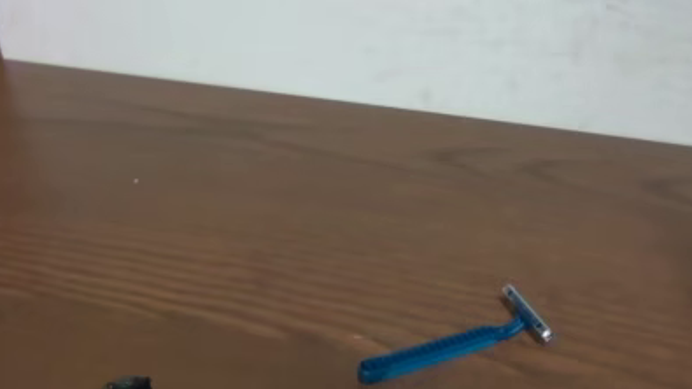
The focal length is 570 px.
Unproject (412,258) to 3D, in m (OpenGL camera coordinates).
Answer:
(0.047, -0.045, -0.395)

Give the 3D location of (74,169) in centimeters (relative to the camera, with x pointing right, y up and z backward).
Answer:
(-22.0, 2.1, -49.2)

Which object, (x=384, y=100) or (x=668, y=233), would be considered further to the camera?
(x=384, y=100)

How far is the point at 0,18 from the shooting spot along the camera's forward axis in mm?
684

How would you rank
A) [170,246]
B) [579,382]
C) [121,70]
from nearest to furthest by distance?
[579,382]
[170,246]
[121,70]

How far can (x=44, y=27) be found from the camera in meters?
0.68

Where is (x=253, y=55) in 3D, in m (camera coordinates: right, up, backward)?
(-0.098, 0.150, -0.632)

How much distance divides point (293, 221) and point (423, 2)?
271 mm

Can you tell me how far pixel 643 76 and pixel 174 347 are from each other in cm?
49.2

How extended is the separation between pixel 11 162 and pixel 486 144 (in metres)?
0.42

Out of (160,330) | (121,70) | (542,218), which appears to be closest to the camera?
(160,330)

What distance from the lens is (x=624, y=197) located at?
0.47 meters

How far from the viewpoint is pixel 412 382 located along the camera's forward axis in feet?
0.99

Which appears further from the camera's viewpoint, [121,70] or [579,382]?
[121,70]

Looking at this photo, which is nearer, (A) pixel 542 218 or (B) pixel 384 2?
(A) pixel 542 218

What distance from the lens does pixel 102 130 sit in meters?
0.56

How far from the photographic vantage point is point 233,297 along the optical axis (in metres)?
0.36

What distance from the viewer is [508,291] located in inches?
13.99

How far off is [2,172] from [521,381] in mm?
430

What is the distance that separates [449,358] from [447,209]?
159mm

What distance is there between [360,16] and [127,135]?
25.1 cm

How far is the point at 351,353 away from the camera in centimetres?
32.1

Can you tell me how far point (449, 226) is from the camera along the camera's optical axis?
430mm
